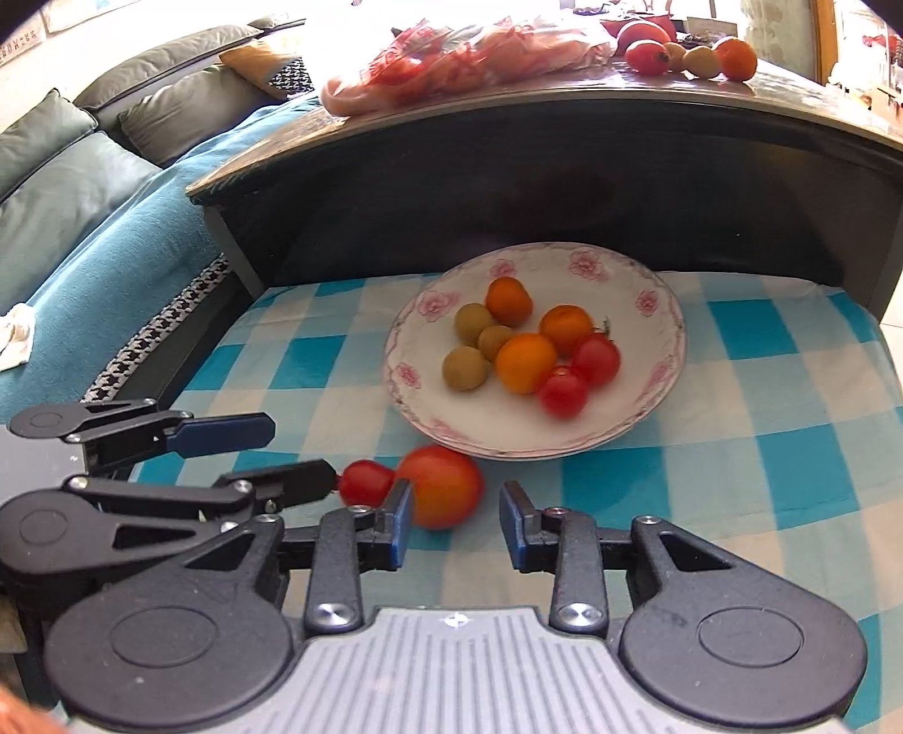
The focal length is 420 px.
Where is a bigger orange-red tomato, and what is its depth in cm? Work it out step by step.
Pixel: (446, 480)
Edge pixels: (426, 446), (457, 524)
Size in pixels = √((457 − 426)² + (524 − 446)²) = 84 px
True size ≈ 4.0 cm
Distance = focal length × true size / size in pixels = 420 × 4.0 / 84 = 20.0 cm
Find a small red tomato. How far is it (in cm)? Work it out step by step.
Pixel: (562, 393)
Edge pixels: (549, 413), (580, 374)
Size in pixels = √((580 − 549)² + (413 − 374)²) = 50 px
True size ≈ 2.7 cm
Distance = focal length × true size / size in pixels = 420 × 2.7 / 50 = 22.7 cm
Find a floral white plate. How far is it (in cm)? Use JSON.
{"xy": [487, 422], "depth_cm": 24.2}
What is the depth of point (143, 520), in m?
0.099
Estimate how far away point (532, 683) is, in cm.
4.4
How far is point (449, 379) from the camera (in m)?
0.257
